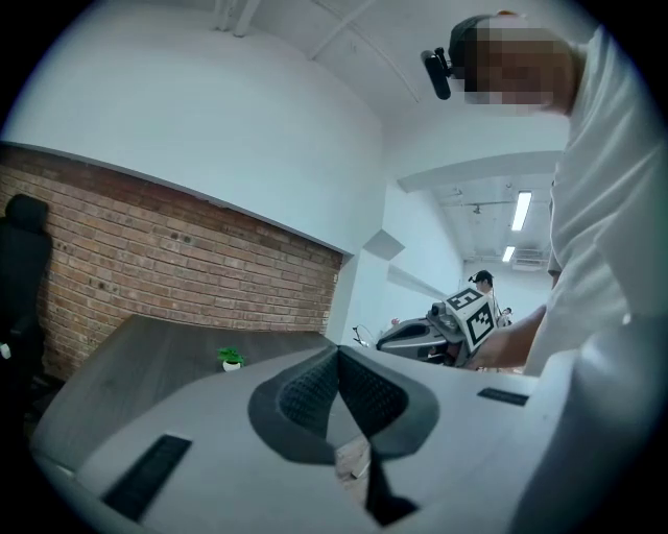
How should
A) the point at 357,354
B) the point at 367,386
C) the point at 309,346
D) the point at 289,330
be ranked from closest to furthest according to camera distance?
1. the point at 367,386
2. the point at 357,354
3. the point at 309,346
4. the point at 289,330

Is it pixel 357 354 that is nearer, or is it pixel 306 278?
pixel 357 354

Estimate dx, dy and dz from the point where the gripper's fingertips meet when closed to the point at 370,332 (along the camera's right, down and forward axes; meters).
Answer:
(0.308, 0.529, 1.225)

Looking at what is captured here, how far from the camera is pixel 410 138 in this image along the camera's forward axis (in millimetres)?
1162

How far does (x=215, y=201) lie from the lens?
67.4 centimetres

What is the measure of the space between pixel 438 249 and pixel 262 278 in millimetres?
2937

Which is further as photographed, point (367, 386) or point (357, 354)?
point (357, 354)

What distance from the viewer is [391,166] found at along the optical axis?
127.8 cm

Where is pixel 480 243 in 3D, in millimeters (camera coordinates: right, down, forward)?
(3928, -642, 3333)

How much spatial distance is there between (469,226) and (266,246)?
4091mm

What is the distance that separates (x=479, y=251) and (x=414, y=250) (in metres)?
3.800

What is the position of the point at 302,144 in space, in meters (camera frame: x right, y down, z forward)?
(-0.215, -0.816, 0.880)

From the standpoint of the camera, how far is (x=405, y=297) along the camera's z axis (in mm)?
2078

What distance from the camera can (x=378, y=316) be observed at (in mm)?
1386

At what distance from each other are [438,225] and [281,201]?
288.9 centimetres

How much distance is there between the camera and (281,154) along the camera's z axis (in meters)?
0.806

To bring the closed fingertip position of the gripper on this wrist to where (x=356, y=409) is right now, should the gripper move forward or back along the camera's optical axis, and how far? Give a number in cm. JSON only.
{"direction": "back", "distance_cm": 3.4}

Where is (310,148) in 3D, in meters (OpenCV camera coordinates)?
(-0.165, -0.812, 0.921)

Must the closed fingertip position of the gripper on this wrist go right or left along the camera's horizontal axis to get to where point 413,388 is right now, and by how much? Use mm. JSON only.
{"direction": "right", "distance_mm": 24}

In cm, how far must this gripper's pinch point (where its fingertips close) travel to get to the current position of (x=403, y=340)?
16.3

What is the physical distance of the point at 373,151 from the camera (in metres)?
1.328

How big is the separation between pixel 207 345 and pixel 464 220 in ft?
14.006

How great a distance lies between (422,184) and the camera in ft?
3.853

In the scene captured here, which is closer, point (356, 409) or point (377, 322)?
point (356, 409)

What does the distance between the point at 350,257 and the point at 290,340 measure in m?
0.763

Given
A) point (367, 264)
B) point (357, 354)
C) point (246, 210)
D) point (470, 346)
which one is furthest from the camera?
point (367, 264)

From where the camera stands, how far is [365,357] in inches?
3.52
